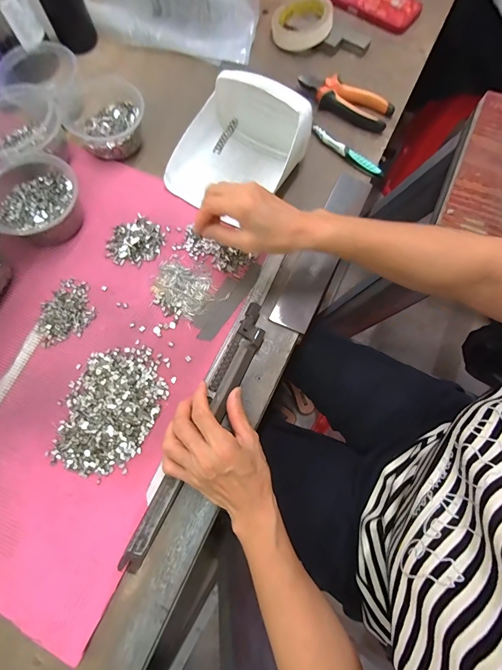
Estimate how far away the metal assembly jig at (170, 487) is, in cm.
37.6
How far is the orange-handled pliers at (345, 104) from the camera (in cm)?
51.4
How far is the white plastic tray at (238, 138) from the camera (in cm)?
45.2
